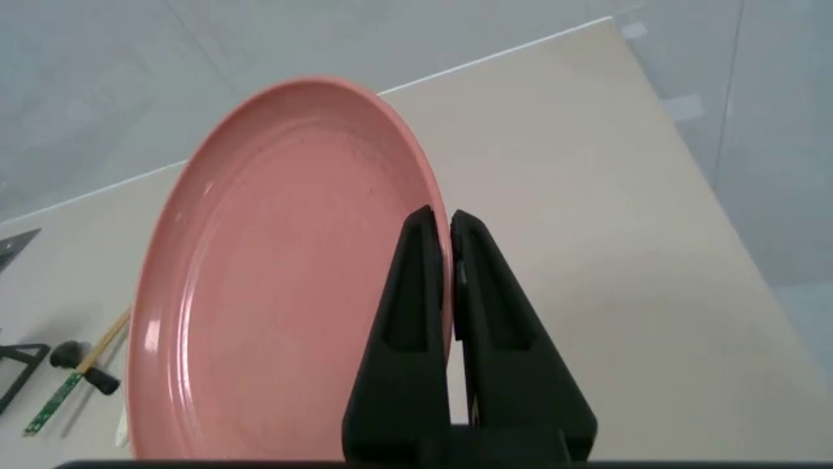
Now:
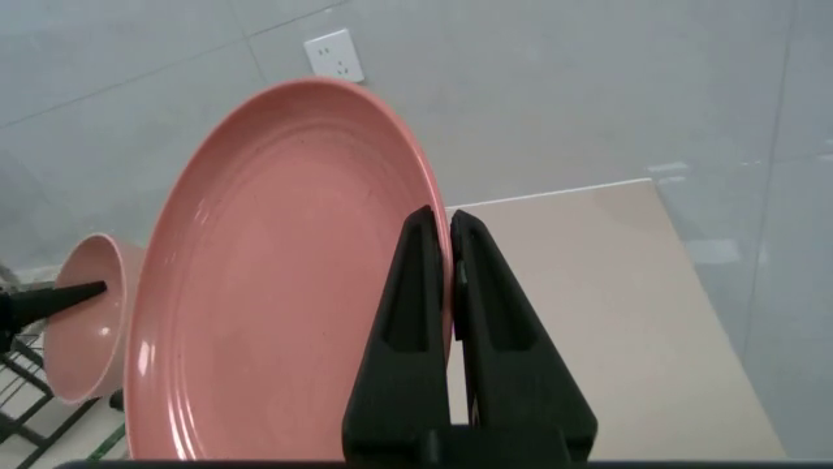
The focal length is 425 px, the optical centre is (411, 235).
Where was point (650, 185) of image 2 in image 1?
[612, 26]
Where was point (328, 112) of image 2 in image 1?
moved
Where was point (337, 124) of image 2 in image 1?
moved
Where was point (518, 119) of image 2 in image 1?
out of view
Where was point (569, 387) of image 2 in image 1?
on the gripper
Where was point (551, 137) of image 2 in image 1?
out of view
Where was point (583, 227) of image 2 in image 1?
[539, 85]
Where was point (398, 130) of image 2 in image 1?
moved
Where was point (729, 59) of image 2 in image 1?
out of view
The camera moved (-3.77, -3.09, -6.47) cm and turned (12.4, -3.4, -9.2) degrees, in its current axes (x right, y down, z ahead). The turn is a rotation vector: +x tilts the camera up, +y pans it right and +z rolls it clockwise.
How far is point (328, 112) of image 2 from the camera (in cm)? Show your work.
Same point in image 1: it moved, so can't triangulate
Depth ≈ 15.4 cm
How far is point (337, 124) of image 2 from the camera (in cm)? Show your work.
Same point in image 1: it moved, so can't triangulate
Depth ≈ 15.4 cm
